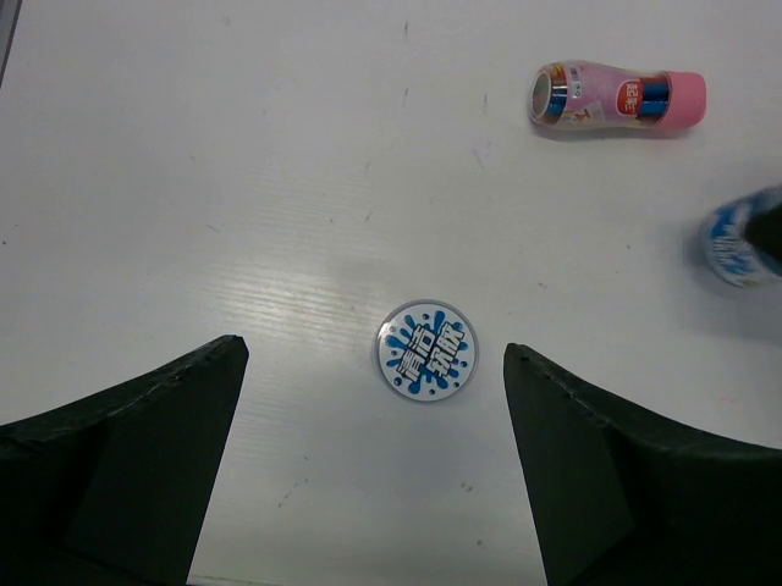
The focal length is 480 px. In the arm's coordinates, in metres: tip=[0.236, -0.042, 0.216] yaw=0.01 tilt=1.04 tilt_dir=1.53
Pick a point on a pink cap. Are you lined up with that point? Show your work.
Pink cap: at (686, 110)
Spot straight below the gripper: (358, 362)
Offset right in the picture ≈ 0.238 m
Offset up in the picture ≈ 0.188 m
Picture right, in the arm's axes = (cos(yaw), sin(yaw)) = (cos(0.01), sin(0.01)) = (1.000, 0.010)
Picture up, in the arm's axes = (-sin(yaw), cos(yaw)) = (-0.010, 1.000)
Move = offset right × picture right + offset up × picture up = 0.238 × (1.000, 0.010) + 0.188 × (-0.010, 1.000) = (0.236, 0.190) m
Goal = tip + move = (0.236, -0.042) + (0.236, 0.190) = (0.472, 0.148) m
Length of the move = √(0.236² + 0.190²) = 0.303 m
Lined up (within 0.02 m)? 0.303 ≥ 0.02, so no
